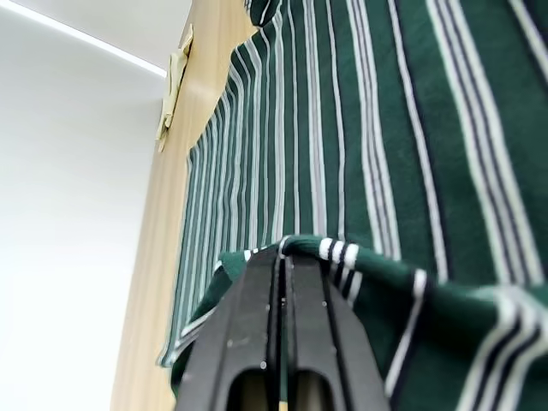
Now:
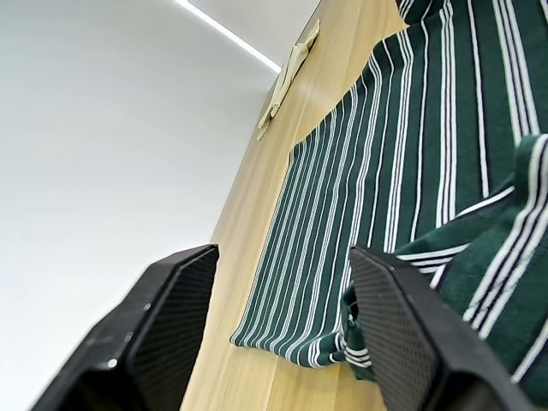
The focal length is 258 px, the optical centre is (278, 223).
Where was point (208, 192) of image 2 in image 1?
[118, 216]
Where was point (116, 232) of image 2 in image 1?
[15, 287]
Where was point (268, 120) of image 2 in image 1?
[165, 130]
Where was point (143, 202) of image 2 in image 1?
[40, 245]
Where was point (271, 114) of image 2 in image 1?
[165, 124]
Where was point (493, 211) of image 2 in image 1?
moved
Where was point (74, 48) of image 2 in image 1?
out of view
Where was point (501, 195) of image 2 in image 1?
moved
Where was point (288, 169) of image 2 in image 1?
[187, 179]
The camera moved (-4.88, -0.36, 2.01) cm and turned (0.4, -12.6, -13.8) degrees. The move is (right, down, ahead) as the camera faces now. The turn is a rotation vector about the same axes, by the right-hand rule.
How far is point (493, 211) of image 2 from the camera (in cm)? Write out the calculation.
Match in image 1: it moved, so can't triangulate
Depth by eye: about 10.5 cm
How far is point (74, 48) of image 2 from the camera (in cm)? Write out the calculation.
Match in image 1: out of view, so can't triangulate
Depth by eye: about 66.5 cm
